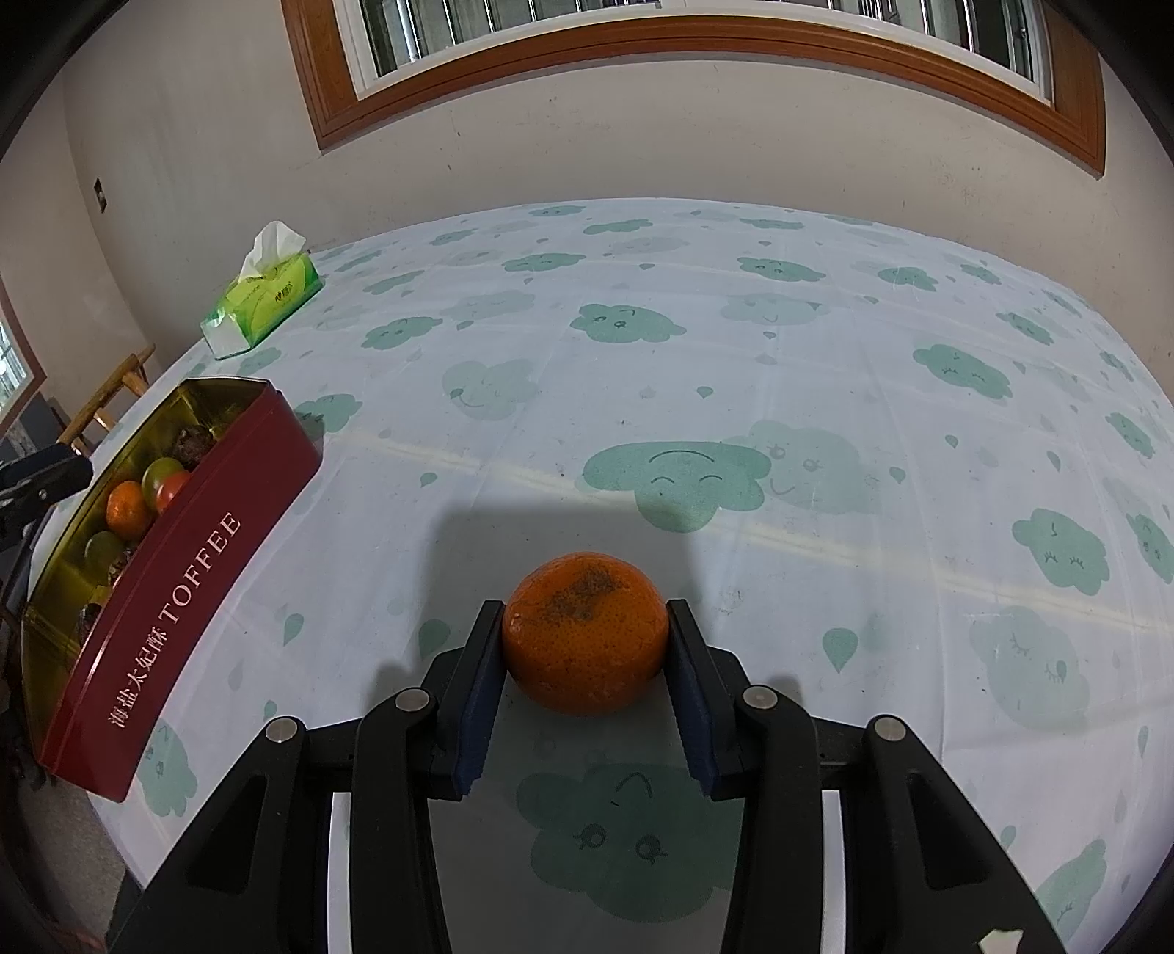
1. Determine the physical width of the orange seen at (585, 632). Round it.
4cm.
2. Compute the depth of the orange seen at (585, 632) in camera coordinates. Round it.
10cm.
